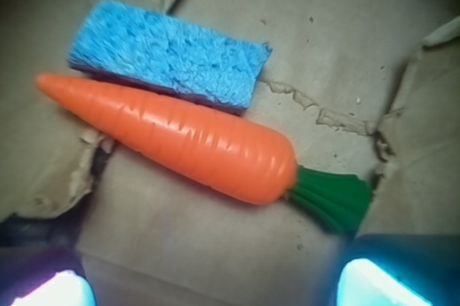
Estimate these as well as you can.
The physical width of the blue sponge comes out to 0.026 metres.
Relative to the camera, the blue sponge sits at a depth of 0.113 metres.
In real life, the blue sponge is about 0.064 metres long.
